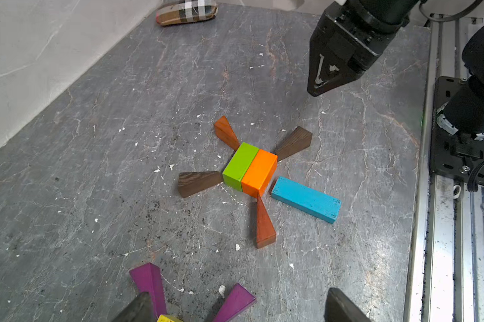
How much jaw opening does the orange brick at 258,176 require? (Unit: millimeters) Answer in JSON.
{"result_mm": 34}
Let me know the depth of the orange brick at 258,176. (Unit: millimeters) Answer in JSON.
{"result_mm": 309}
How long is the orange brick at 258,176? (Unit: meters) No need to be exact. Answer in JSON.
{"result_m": 0.07}
